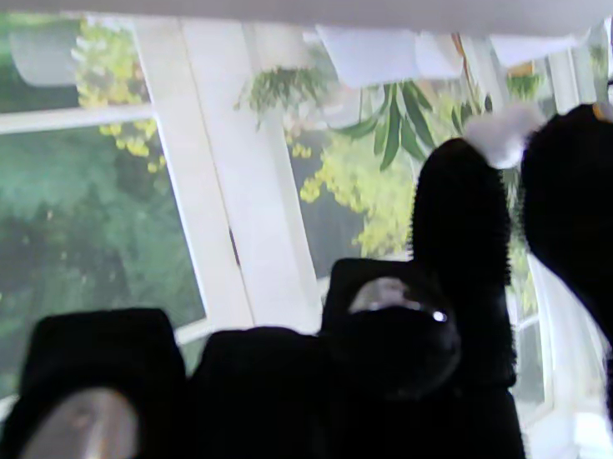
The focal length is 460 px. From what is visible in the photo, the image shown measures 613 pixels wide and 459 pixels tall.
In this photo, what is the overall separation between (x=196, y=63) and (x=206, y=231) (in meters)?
0.16

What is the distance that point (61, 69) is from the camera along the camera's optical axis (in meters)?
0.38

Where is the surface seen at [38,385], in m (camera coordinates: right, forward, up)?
(-0.036, 0.060, -0.021)

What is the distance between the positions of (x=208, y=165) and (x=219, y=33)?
13.2 centimetres

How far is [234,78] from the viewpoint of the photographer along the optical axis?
46.5 cm

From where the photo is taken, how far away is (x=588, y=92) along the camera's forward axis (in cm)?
105.9

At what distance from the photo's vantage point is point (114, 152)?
400mm

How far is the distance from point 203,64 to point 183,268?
0.649 ft

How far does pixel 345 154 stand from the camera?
21.32 inches

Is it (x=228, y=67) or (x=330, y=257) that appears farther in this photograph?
(x=330, y=257)

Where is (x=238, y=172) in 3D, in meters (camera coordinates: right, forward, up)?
(-0.068, 0.464, 0.057)

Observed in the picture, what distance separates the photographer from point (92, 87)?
0.40m

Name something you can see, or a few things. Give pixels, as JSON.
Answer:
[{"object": "small white cotton ball", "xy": [504, 135]}]

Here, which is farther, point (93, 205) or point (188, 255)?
point (188, 255)

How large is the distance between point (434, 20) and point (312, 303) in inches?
15.72

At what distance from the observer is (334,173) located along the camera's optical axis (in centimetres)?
53.1

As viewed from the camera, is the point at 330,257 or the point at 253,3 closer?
the point at 253,3

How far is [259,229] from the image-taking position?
0.47 meters
